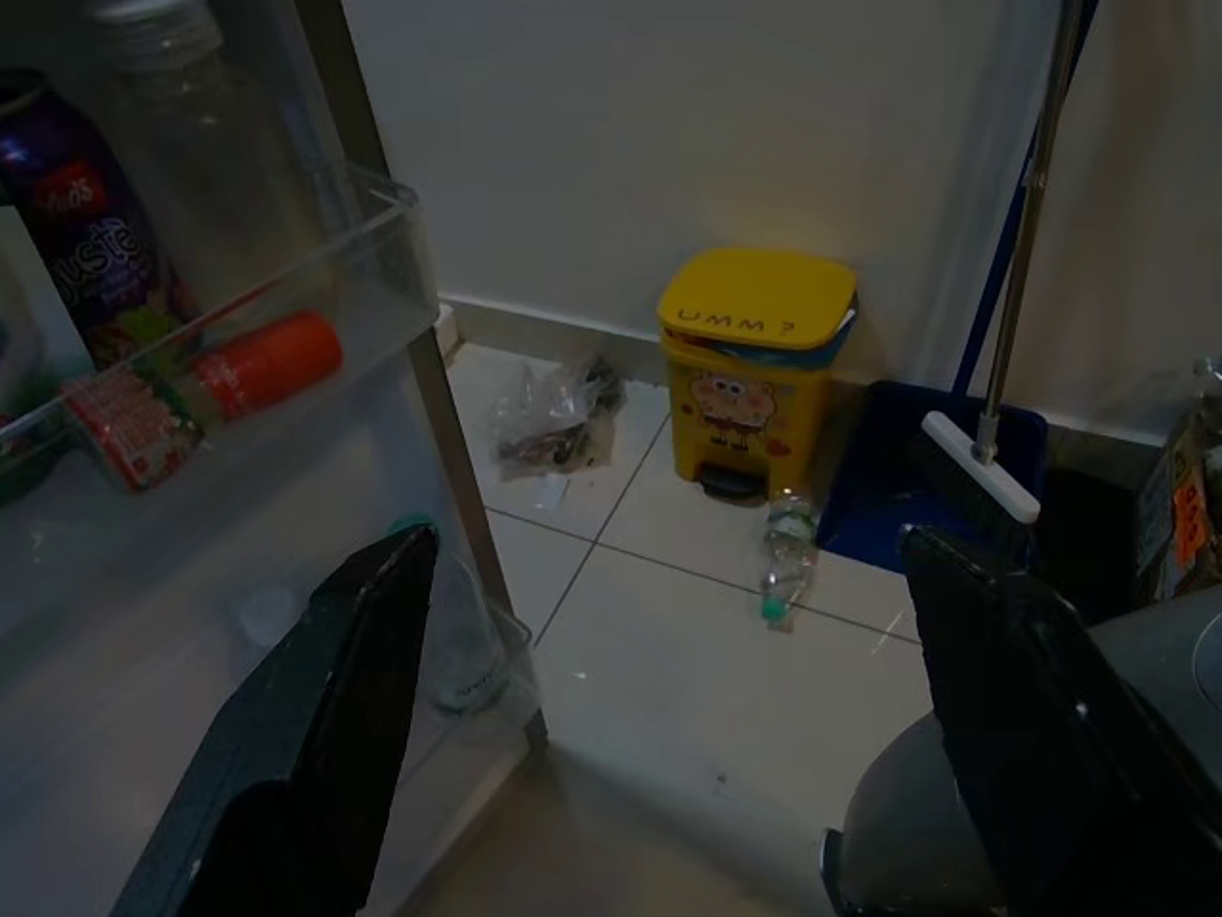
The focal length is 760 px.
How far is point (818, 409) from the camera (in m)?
1.006
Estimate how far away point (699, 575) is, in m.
1.029
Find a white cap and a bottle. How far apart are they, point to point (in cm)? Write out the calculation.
White cap: at (146, 37), depth ≈ 24.1 cm
Bottle: at (791, 520), depth ≈ 103.5 cm
Gap across the image ≈ 45.1 cm
Depth gap = 103.5 - 24.1 = 79.4 cm
Total distance = √(gap across the image² + depth gap²) = √(45.1² + 79.4²) = 91.3 cm
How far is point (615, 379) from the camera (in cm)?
128.1
